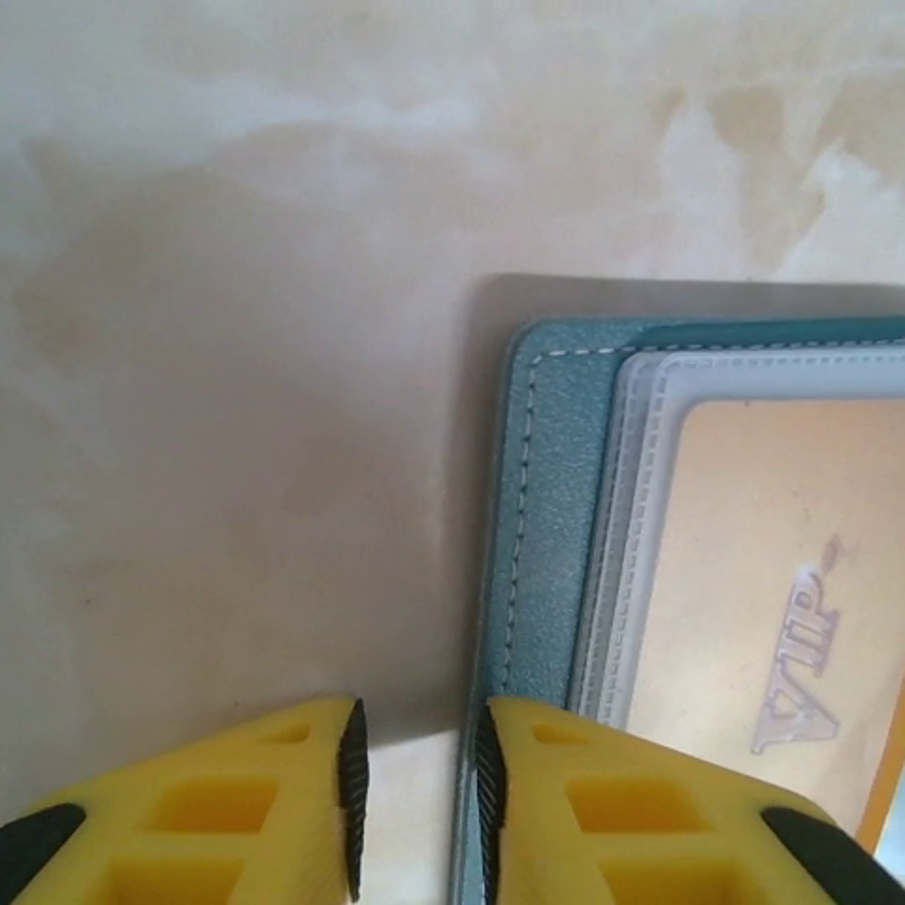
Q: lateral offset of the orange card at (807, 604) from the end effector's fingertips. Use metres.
right 0.052 m
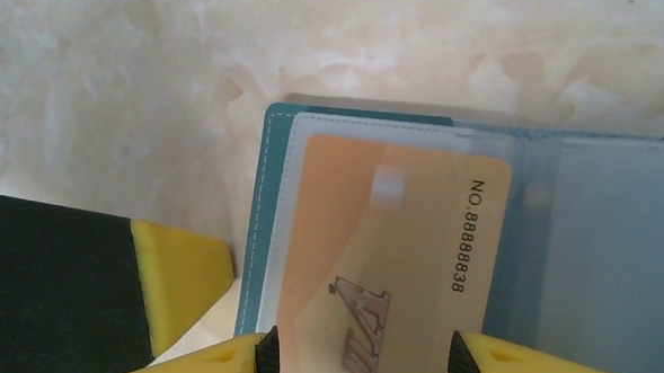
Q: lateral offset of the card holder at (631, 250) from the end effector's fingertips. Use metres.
right 0.053 m
